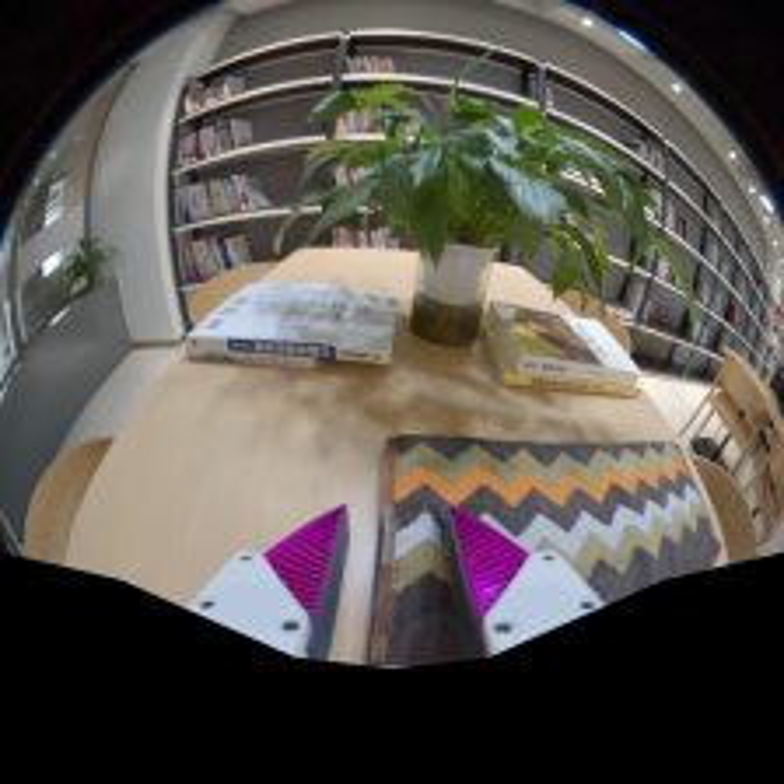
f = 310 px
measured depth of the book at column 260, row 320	34.8 cm
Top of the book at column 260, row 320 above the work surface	3.9 cm
